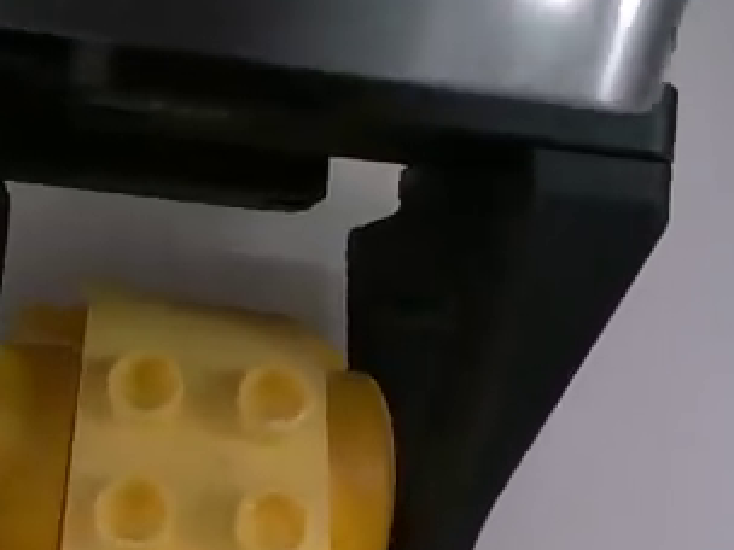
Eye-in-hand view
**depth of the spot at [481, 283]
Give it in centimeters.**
11.6 centimeters, roughly.

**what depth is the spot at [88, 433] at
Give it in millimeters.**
Somewhere near 111 millimeters.

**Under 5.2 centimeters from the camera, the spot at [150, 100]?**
No.

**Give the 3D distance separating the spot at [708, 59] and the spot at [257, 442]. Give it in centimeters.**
About 20.7 centimeters.

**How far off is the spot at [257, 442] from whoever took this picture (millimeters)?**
118 millimeters.

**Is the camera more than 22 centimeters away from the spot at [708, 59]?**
Yes.

